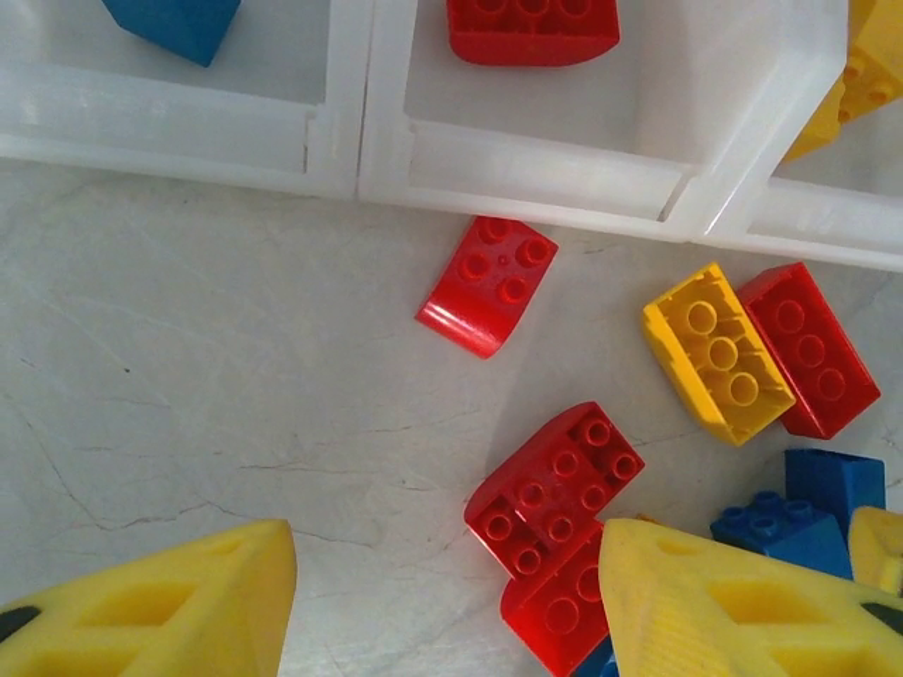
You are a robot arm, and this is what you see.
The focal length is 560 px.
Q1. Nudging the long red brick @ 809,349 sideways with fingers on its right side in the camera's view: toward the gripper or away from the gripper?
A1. toward the gripper

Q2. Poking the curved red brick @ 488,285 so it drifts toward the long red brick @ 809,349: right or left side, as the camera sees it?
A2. left

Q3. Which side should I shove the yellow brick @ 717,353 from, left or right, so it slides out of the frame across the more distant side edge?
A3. right

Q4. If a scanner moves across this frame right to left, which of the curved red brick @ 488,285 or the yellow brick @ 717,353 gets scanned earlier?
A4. the yellow brick

